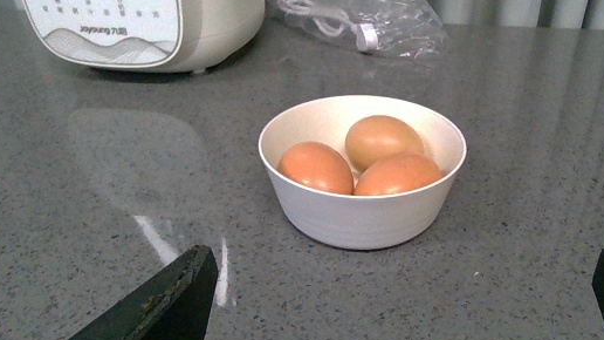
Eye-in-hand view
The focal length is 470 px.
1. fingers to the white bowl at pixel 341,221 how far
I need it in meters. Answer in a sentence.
The white bowl at pixel 341,221 is located 0.136m from the end effector's fingertips.
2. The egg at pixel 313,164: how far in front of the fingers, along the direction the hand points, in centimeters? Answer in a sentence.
The remaining forward travel before the fingers are even with the egg at pixel 313,164 is 14.2cm.
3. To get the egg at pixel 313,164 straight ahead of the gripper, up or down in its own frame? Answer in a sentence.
For pointing at the egg at pixel 313,164, the required vertical shift in the gripper frame is down.
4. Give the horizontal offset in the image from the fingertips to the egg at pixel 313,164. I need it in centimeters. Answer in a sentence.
Compared with the fingertips, the egg at pixel 313,164 sits off to the side by 3.4cm left.
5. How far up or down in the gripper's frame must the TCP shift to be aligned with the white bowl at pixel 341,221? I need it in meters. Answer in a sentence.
The gripper's vertical error to the white bowl at pixel 341,221, expressed in its own frame, is 0.076m down.
